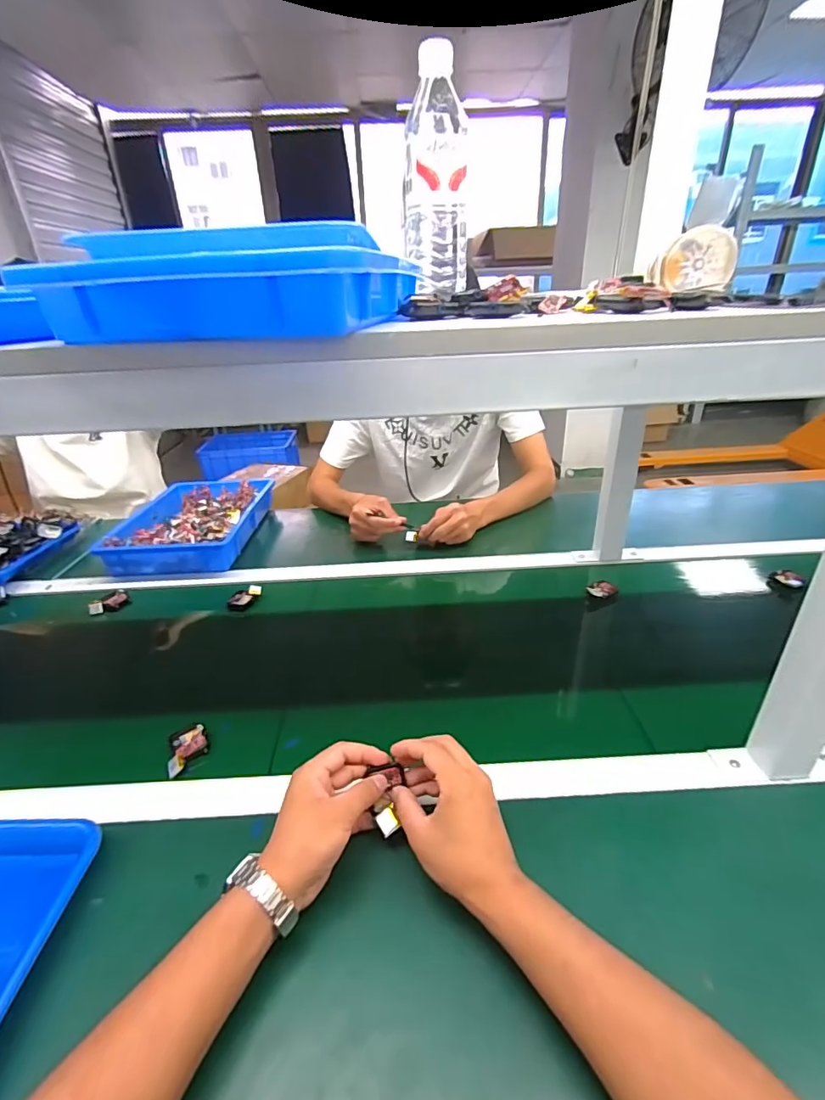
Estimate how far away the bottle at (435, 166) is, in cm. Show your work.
Edges: (437, 38), (431, 294)
Physical size ~ 25.2 cm
Size in pixels = sqrt((437 - 431)**2 + (294 - 38)**2) = 256 px
Focal length ~ 490 px
Depth = focal length * physical size / size in pixels = 490 * 25.2 / 256 = 48.2 cm
